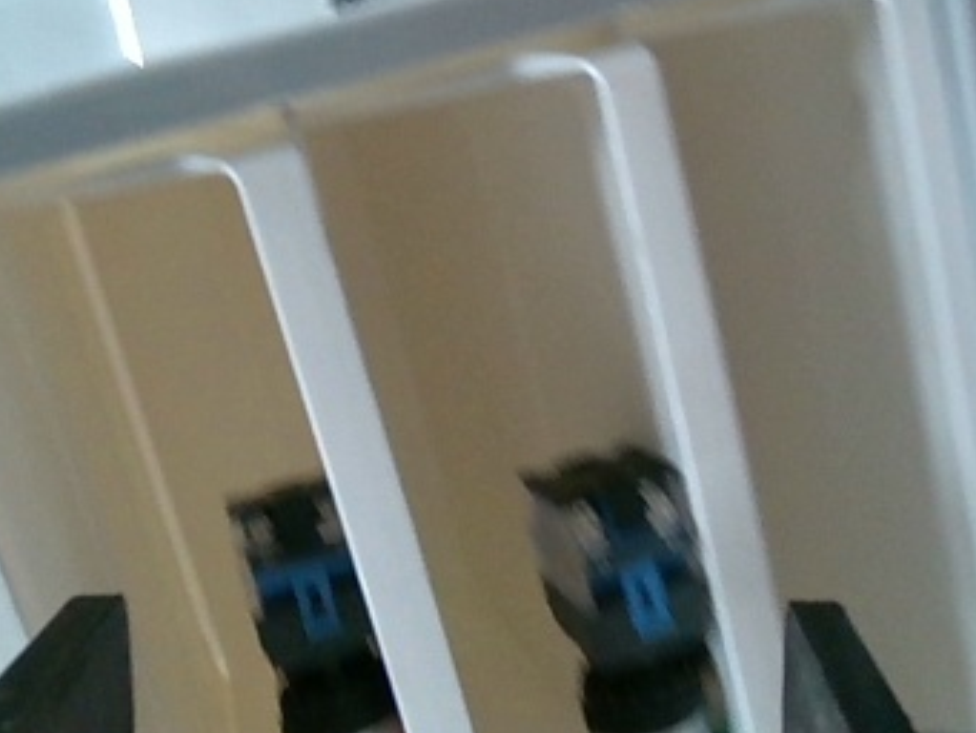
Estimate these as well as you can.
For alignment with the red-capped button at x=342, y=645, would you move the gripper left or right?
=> left
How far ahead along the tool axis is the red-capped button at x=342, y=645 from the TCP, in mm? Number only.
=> 78
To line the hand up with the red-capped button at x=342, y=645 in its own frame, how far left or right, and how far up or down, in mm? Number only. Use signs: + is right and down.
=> (-31, 34)
